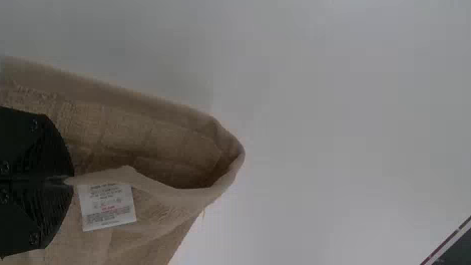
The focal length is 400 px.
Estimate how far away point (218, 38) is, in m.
0.235
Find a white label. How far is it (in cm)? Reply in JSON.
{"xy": [106, 204], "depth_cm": 27.2}
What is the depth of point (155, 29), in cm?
21.8
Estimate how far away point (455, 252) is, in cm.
294.3
